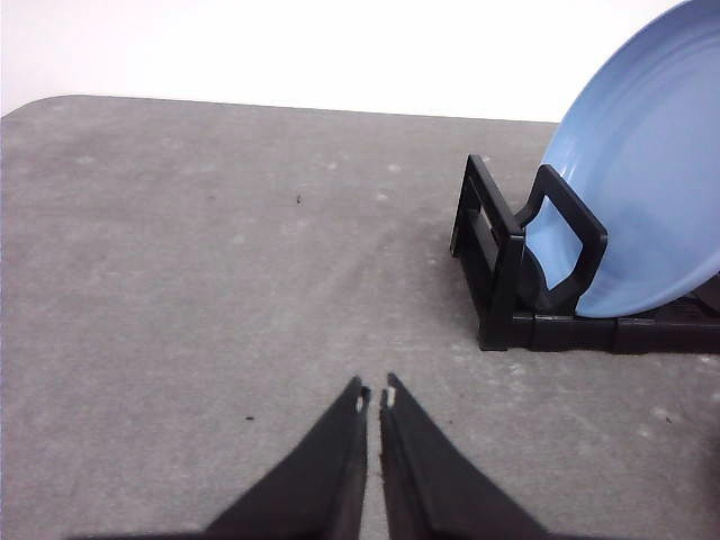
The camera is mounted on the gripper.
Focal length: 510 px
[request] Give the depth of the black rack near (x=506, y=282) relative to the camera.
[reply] 28.8 centimeters
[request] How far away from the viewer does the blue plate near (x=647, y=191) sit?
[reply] 32.3 centimeters
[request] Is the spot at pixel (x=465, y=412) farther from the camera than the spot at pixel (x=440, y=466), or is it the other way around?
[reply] the spot at pixel (x=465, y=412)
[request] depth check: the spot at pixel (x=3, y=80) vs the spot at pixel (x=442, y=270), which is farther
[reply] the spot at pixel (x=3, y=80)
